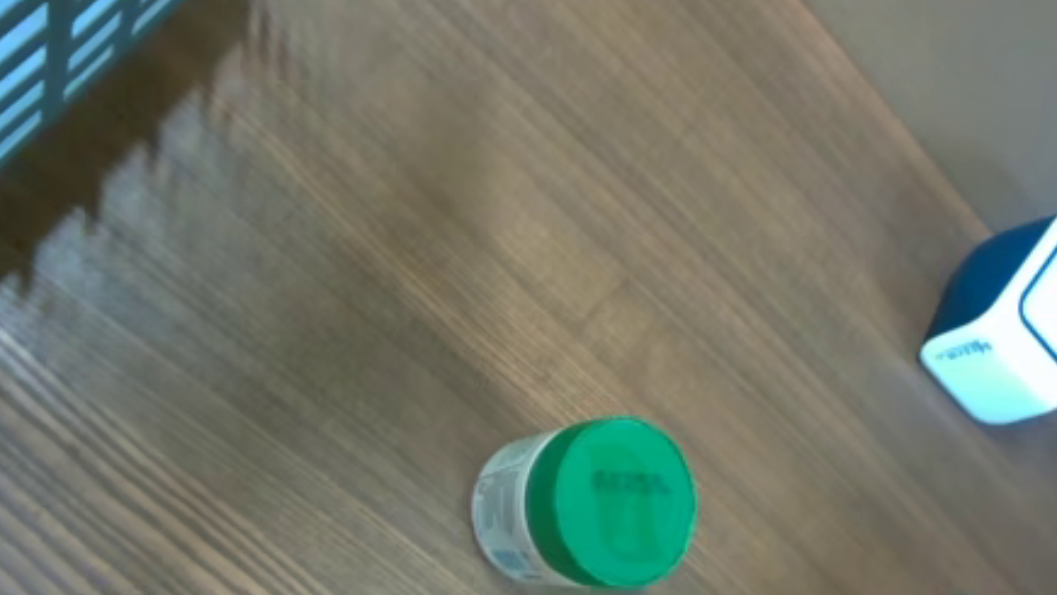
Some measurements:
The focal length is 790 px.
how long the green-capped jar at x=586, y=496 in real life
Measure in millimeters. 97
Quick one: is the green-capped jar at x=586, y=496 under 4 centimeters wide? No.
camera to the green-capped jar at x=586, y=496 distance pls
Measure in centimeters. 29.7
